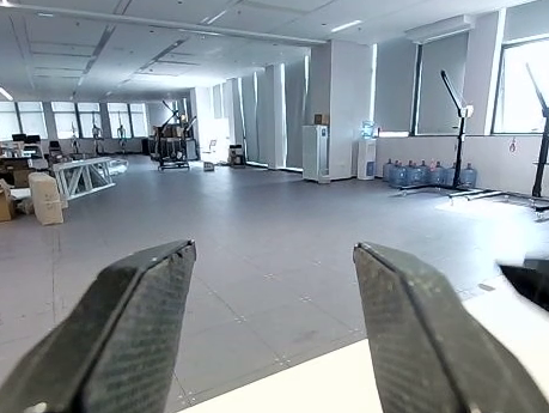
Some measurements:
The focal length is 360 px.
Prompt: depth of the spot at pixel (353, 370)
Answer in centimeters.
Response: about 57.3 cm

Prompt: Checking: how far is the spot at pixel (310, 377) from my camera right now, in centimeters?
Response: about 55.7 cm

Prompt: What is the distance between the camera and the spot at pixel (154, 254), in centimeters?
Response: about 8.0 cm

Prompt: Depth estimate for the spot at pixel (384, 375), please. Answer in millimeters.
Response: about 76 mm

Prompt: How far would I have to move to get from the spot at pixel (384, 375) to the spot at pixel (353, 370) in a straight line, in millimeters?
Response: about 559 mm

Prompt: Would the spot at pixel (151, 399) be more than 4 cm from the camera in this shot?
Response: yes

